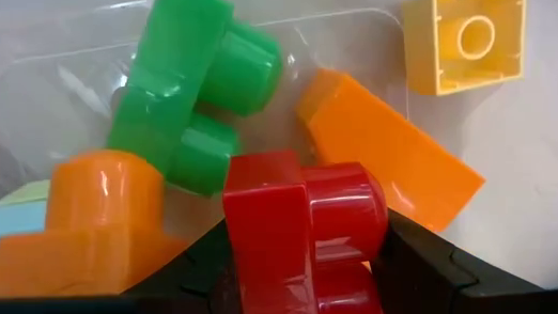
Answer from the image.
What's the as-the-crow-flies distance from the orange block at column 86, row 232 to the green block at column 187, row 82? Reply in plain English.
Answer:
Looks like 0.047 metres.
Estimate the true distance between the red block at column 309, row 247 and the yellow block at column 467, row 34. Reply in plain English.
Answer:
Approximately 0.092 metres.
what depth is the orange block at column 86, row 232 at
Reply in plain English.
Answer:
The orange block at column 86, row 232 sits about 0.077 metres away.
Does the camera see the orange wedge at column 390, row 162 at a greater distance than the red block at column 309, row 247?
Answer:
yes
Tell me if the green block at column 187, row 82 is nearer to the camera than 0.05 metres.
Answer:
no
How big is the depth gap between the spot at column 462, row 213 and the yellow block at column 467, row 34? Reply in plain English.
Answer:
It's 0.042 metres farther away.
